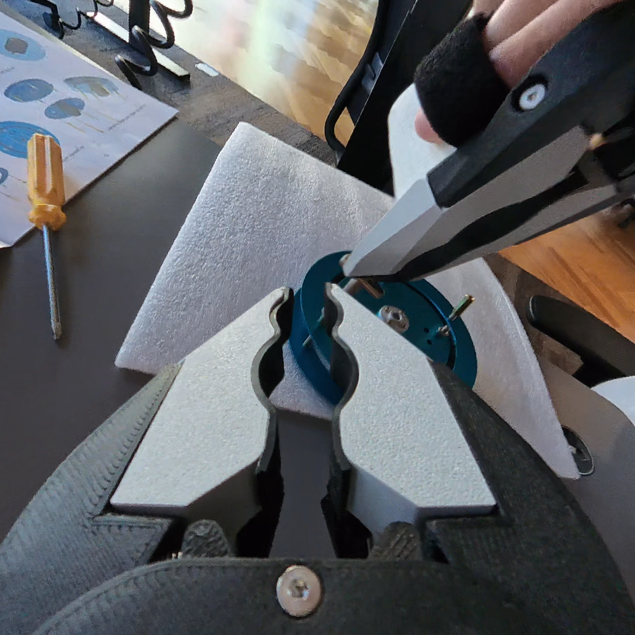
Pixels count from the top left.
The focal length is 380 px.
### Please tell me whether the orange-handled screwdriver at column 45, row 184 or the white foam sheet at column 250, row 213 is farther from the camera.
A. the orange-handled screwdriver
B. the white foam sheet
B

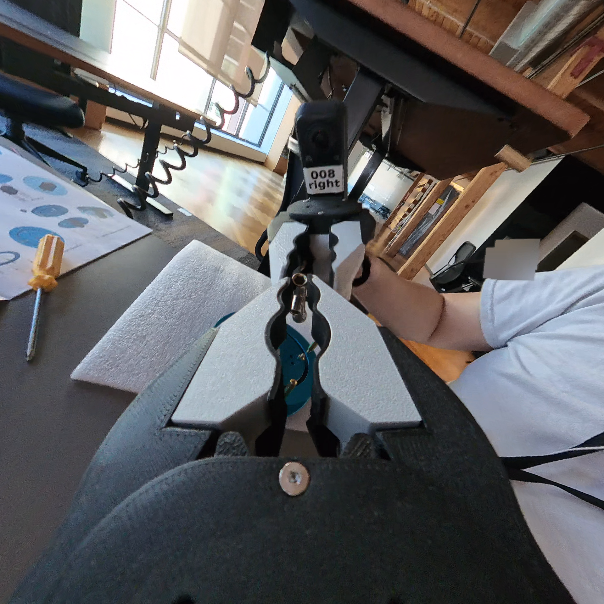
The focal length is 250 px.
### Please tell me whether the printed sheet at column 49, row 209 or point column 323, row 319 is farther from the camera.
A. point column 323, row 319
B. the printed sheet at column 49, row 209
B

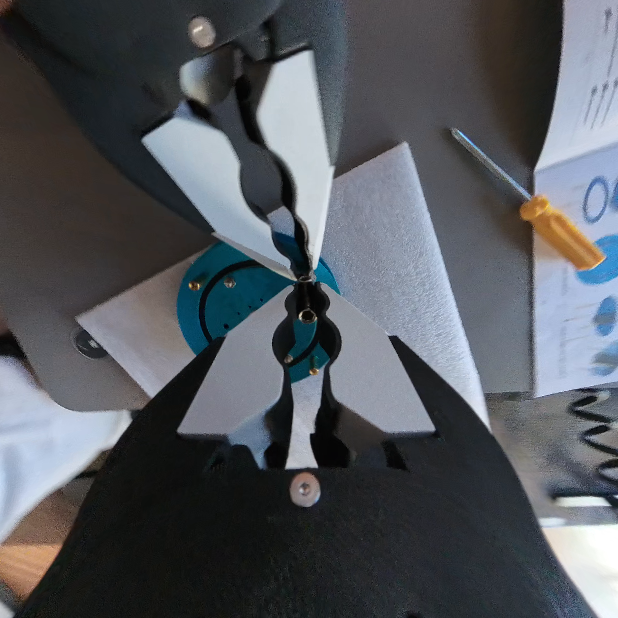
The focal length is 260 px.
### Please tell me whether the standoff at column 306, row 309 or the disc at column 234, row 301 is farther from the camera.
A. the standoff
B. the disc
B

